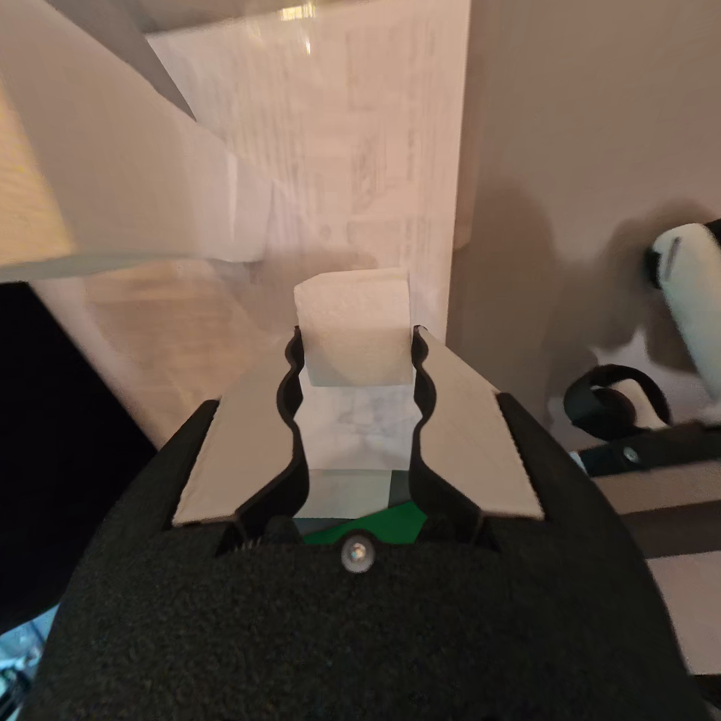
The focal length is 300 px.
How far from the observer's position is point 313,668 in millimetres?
40

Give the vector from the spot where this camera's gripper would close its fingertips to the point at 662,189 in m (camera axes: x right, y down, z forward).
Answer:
(0.157, -0.075, 0.004)

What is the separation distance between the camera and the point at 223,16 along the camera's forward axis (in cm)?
15.9

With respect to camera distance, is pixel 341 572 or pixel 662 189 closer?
pixel 341 572

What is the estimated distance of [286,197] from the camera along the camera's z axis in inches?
7.30

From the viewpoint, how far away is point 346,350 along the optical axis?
134 millimetres

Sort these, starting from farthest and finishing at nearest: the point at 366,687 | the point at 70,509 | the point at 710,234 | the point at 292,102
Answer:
the point at 70,509, the point at 292,102, the point at 710,234, the point at 366,687

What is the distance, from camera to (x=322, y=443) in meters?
0.24

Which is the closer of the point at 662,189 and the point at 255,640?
the point at 255,640

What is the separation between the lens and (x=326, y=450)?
0.24 metres

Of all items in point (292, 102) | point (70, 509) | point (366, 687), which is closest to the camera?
point (366, 687)

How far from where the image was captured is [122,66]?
7.9 centimetres

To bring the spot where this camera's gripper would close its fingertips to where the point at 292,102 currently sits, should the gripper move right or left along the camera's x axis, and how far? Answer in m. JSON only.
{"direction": "left", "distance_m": 0.037}

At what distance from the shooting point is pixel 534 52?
0.480ft

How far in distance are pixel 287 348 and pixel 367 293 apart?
0.128 ft

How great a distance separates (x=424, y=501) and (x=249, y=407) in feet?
0.18

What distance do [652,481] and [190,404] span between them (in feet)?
1.13

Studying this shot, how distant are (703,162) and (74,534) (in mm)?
434

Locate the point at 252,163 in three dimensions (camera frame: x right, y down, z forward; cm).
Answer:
(-6.5, -11.8, 18.1)

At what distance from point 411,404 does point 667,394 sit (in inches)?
6.31

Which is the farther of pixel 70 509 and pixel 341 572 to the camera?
pixel 70 509

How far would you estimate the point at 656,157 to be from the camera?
0.501 feet

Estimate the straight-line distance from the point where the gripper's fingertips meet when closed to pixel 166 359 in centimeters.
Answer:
16.1

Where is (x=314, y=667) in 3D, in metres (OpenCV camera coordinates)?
(-0.006, 0.041, 0.040)

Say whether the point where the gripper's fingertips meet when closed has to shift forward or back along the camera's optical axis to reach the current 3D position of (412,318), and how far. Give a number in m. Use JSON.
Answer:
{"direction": "forward", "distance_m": 0.047}

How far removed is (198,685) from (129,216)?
9.5cm

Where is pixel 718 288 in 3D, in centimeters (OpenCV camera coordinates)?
(16.0, -3.2, 13.5)
